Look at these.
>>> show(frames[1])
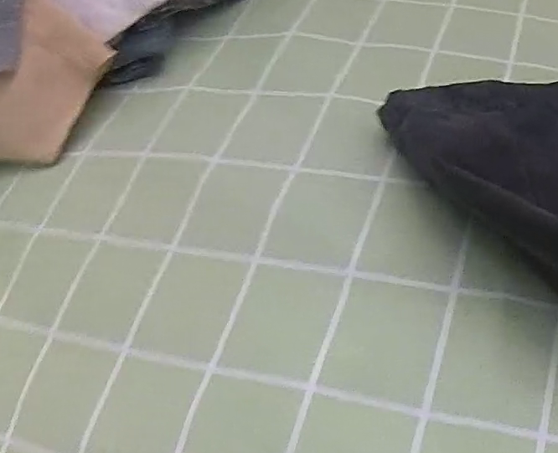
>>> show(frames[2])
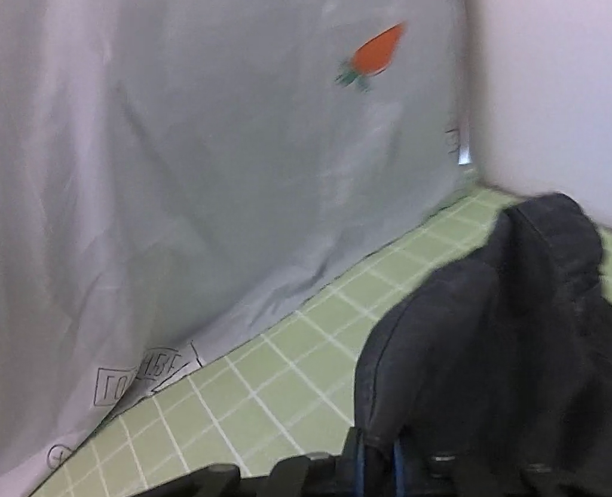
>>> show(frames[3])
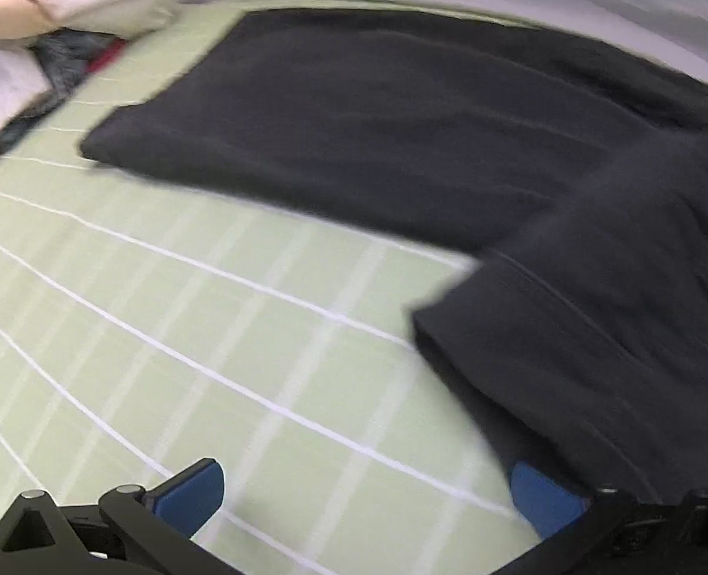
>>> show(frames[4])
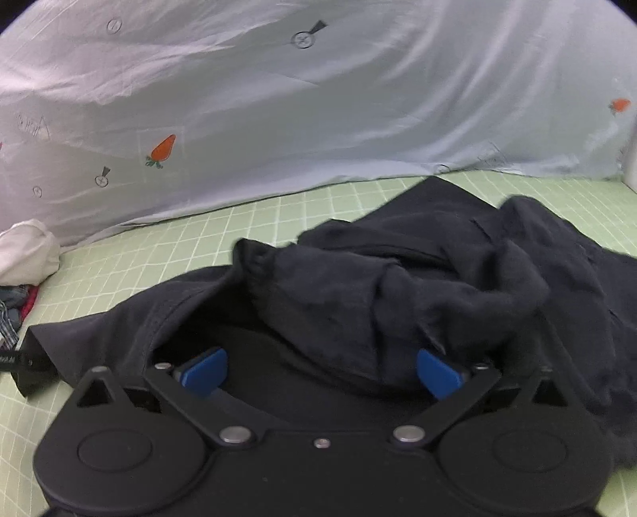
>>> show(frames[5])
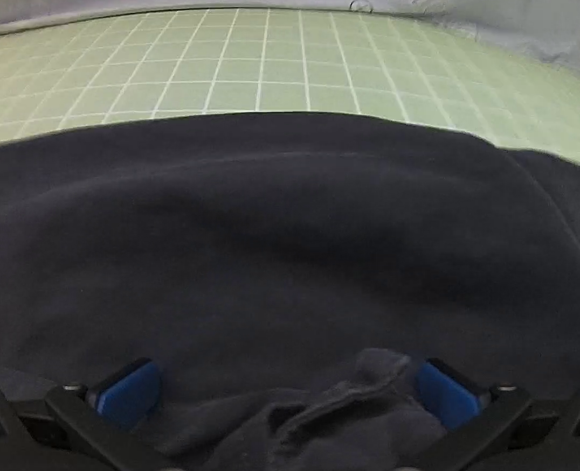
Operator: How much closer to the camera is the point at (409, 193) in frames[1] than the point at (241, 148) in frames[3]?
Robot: 4.2 cm
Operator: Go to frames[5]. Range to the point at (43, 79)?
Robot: 32.1 cm
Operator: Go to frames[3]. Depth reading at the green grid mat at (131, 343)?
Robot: 20.5 cm
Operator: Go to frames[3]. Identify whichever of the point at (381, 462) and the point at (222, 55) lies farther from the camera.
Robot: The point at (222, 55)
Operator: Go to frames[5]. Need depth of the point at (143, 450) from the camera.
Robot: 5.9 cm
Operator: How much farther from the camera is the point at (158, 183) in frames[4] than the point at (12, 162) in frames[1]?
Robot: 10.2 cm
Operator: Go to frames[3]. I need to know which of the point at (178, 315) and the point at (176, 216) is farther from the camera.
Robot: The point at (176, 216)
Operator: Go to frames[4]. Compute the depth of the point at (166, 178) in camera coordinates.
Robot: 40.7 cm
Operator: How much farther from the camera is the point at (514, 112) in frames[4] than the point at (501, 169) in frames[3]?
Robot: 10.6 cm
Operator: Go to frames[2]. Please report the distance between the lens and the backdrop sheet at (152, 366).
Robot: 37.3 cm
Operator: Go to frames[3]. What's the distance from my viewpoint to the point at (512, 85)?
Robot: 27.9 cm
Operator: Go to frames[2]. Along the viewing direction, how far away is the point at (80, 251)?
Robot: 29.5 cm
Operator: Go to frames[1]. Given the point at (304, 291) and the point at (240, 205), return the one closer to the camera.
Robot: The point at (304, 291)
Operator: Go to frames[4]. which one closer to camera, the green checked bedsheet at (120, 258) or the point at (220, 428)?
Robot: The point at (220, 428)
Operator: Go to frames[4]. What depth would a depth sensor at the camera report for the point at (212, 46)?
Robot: 27.8 cm
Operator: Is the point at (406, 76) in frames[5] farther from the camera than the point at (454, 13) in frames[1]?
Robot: Yes
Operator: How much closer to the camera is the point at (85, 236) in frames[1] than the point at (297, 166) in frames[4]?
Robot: 17.2 cm
